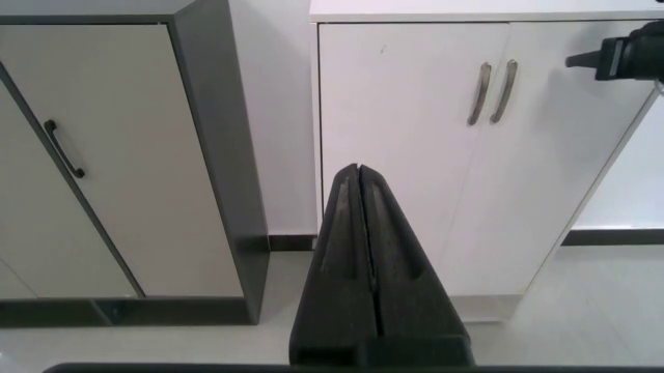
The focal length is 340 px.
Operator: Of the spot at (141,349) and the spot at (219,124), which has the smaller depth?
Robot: Looking at the spot at (141,349) and the spot at (219,124), the camera sits closer to the spot at (219,124).
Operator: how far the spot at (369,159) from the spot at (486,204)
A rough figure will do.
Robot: The distance from the spot at (369,159) to the spot at (486,204) is 243 millimeters.
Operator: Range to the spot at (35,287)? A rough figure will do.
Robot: The camera's distance to the spot at (35,287) comes out to 760 millimeters.
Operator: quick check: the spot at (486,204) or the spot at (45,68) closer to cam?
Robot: Between the spot at (45,68) and the spot at (486,204), the nearer to the camera turns out to be the spot at (45,68).
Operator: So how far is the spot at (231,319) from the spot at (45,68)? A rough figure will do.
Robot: The spot at (231,319) and the spot at (45,68) sit about 680 millimeters from each other.
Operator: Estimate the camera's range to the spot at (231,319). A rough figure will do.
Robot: In camera coordinates, the spot at (231,319) has a depth of 888 millimeters.
